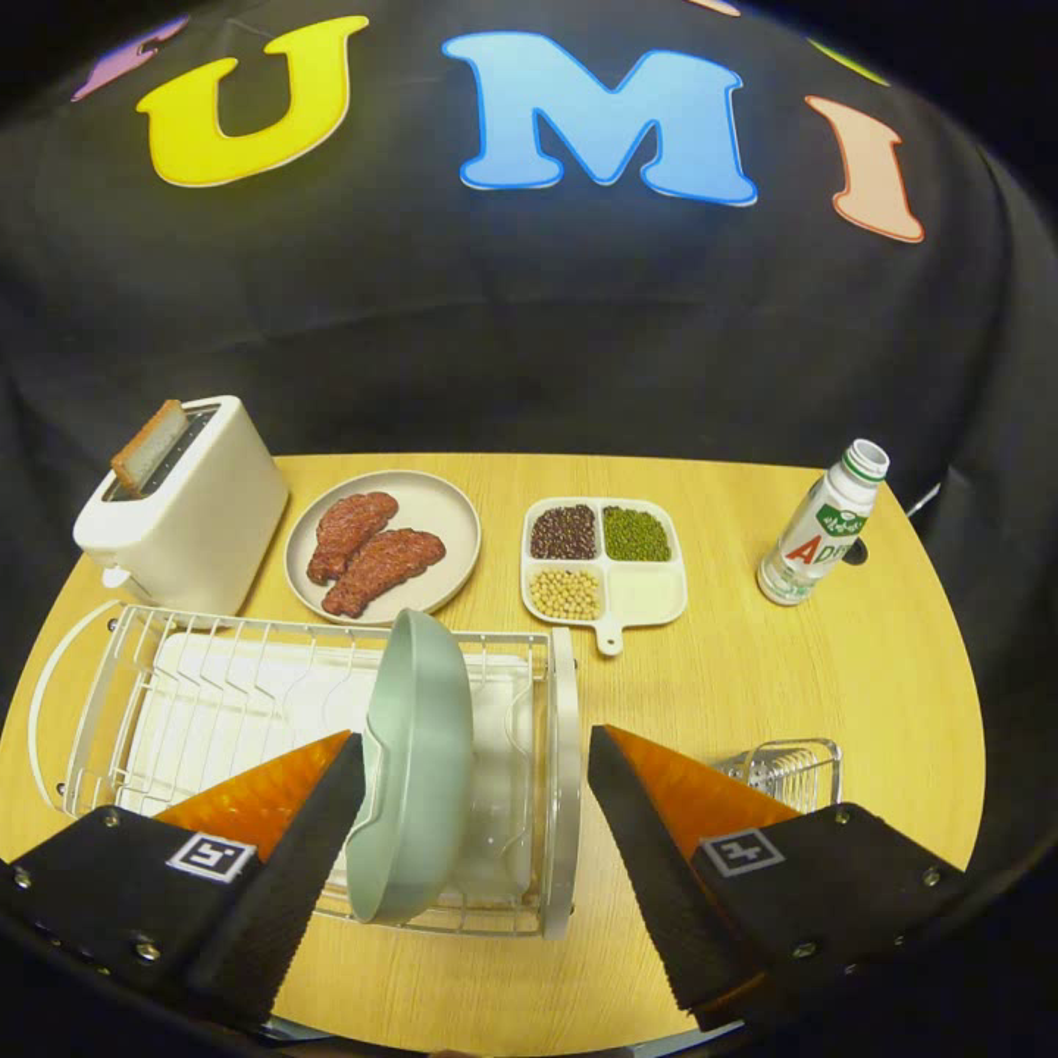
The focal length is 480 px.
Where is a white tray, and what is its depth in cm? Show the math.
Location: (610, 573)
Opposite edges: (520, 576), (685, 576)
Apparent size = 685 - 520 = 165 px
Physical size ≈ 15.8 cm
Distance = focal length * physical size / apparent size = 480 * 15.8 / 165 = 46.0 cm
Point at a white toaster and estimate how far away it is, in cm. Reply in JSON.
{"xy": [191, 516], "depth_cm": 35.8}
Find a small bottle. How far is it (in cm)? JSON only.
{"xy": [823, 526], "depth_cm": 32.3}
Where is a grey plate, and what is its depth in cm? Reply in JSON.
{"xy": [432, 509], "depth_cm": 51.2}
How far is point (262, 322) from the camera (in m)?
0.505
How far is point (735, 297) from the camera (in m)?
0.461
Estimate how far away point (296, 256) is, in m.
0.433
